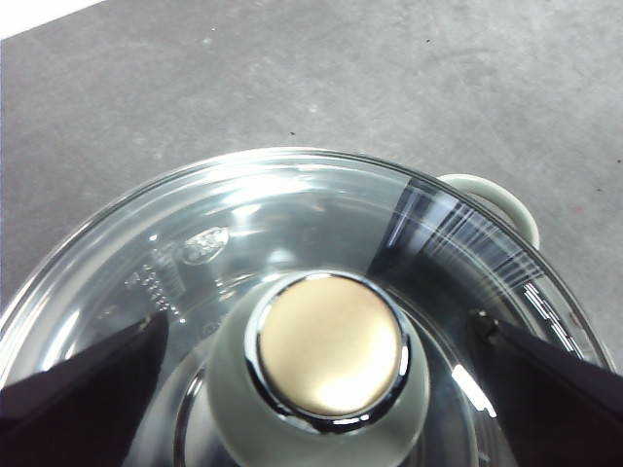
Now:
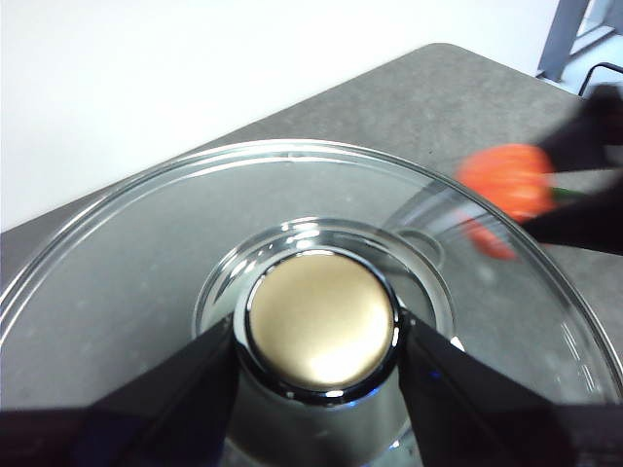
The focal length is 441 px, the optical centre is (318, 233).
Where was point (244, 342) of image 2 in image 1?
on the gripper
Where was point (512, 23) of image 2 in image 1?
out of view
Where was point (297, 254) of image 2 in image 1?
moved
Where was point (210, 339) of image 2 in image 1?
on the gripper
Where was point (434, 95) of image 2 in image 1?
out of view
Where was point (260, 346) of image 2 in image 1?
moved
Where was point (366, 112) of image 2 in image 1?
out of view
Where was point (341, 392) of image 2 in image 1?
moved
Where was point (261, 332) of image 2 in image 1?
moved
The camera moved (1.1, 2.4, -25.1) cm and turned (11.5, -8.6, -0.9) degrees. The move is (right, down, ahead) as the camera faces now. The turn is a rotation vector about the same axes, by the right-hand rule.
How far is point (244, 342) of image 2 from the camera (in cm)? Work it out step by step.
Same point in image 1: it moves with the camera, so can't triangulate
Depth ≈ 10.4 cm
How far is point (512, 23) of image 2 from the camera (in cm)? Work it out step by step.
Same point in image 1: out of view, so can't triangulate
Depth ≈ 130.8 cm
